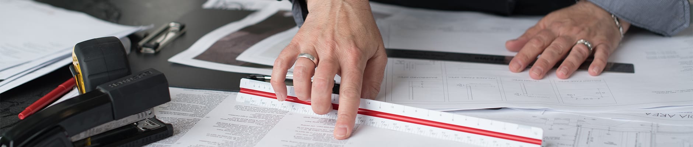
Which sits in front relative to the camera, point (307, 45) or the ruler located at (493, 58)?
Point (307, 45).

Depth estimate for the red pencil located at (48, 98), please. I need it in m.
0.593 m.

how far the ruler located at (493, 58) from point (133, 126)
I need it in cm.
39.4 cm.

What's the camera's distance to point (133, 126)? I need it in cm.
51.8 cm.

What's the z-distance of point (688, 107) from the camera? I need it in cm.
57.1 cm.

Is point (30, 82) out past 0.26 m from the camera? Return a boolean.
True

